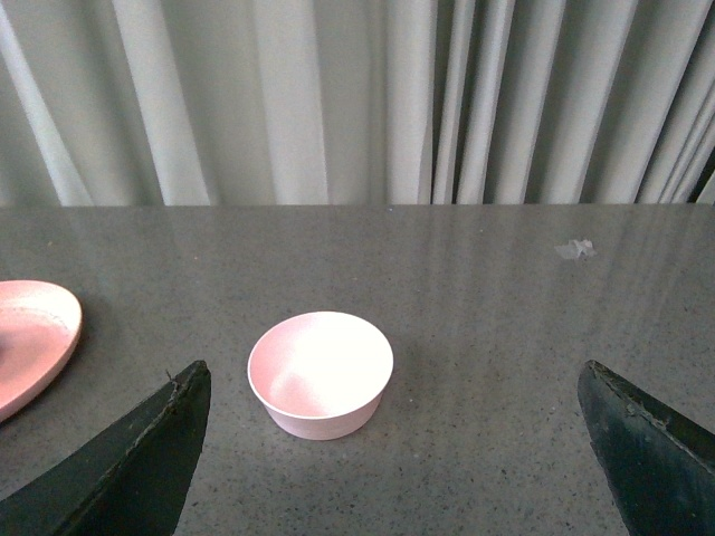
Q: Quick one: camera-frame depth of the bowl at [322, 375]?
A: roughly 41.5 cm
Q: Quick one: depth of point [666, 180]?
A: roughly 67.2 cm
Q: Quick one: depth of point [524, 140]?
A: roughly 65.2 cm
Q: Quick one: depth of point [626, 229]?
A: roughly 64.8 cm
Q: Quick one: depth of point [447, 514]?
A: roughly 30.5 cm
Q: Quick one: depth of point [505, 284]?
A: roughly 53.3 cm
